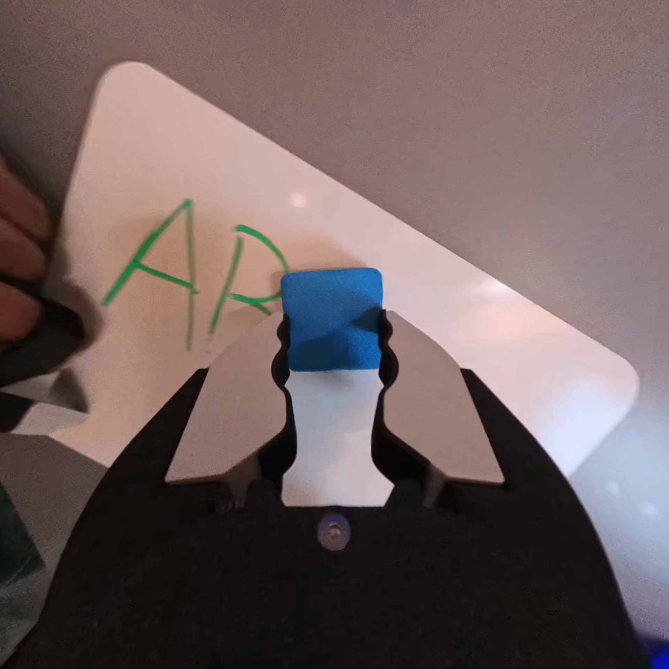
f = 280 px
Give the depth of point column 435, row 600 relative to the camera.
Answer: 42 mm
How much distance lies between point column 618, row 212 and point column 34, row 343, point to point?
Answer: 277 mm
Let me know whether point column 159, row 233 is farther from the camera than 360 mm. Write 1 for yes and 0 for no.
Answer: 0
How far does point column 555, row 183 lie from the point of view of this shot?
Answer: 137 mm
What's the distance to point column 34, row 343 from the camera position?
Answer: 123 mm
Given point column 114, row 305 and point column 618, row 212, return the one farther from the camera.
Answer: point column 114, row 305
What depth would a depth sensor at the camera report for point column 369, row 243?
Answer: 149 mm
